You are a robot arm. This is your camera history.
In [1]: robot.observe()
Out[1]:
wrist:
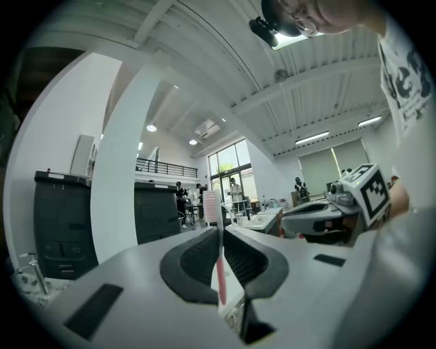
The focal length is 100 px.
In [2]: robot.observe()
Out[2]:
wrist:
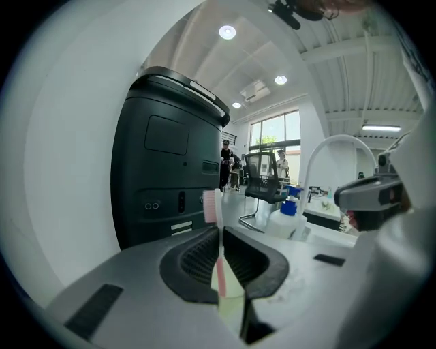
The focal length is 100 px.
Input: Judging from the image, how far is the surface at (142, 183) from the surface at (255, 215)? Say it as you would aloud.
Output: Six feet
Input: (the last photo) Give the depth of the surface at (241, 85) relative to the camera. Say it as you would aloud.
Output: Fifteen feet
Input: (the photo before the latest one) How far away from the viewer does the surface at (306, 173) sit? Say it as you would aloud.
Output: Thirteen feet
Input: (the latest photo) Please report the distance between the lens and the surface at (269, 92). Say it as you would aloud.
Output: Fourteen feet
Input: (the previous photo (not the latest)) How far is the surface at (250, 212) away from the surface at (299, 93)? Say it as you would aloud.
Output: Eight feet
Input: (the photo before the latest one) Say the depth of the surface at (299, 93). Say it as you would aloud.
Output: Five feet
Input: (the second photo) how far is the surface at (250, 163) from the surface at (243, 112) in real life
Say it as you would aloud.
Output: Twenty-one feet
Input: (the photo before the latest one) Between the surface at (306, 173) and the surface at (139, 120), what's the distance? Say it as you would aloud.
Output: Nineteen feet
